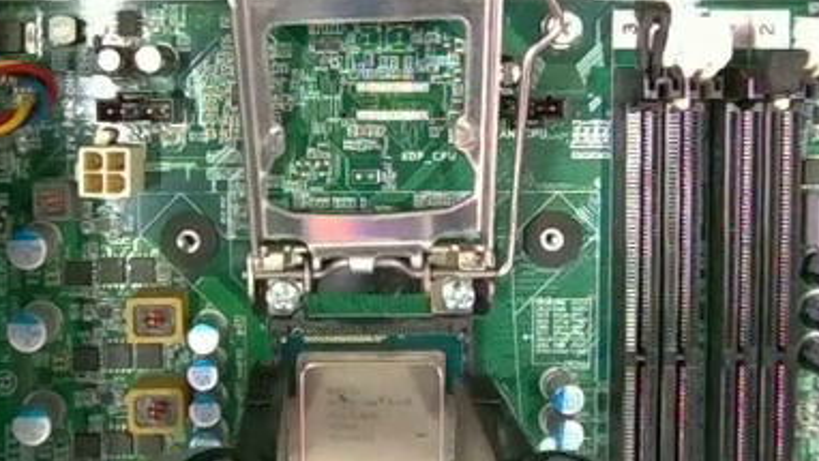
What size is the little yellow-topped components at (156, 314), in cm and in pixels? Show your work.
True span ≈ 1.1 cm
Endpoints: (156, 290), (156, 344)
Span in the image = 344 - 290 = 54 px
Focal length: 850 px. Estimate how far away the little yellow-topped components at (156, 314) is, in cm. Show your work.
Depth = focal length * true span / span in the image = 850 * 1.1 / 54 = 17.3 cm
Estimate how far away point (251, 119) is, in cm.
16.2
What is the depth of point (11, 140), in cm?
17.7
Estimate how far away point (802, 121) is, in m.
0.173
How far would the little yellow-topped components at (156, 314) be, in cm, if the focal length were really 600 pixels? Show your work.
Depth = focal length * true span / span in the image = 600 * 1.1 / 54 = 12.2 cm
